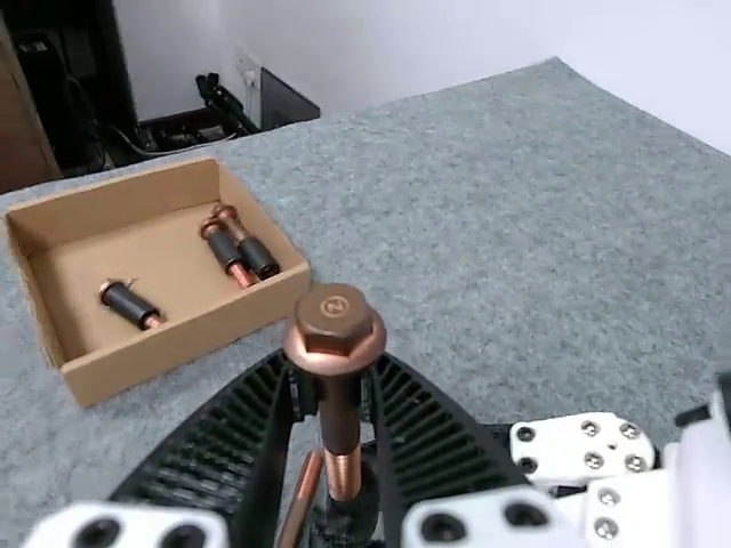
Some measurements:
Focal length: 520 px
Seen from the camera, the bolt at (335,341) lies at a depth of eleven centimetres.
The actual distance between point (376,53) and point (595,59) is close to forty-four centimetres.
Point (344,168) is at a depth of fifty-one centimetres.
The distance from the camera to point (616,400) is thirty-two centimetres.
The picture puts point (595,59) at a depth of sixty-three centimetres.
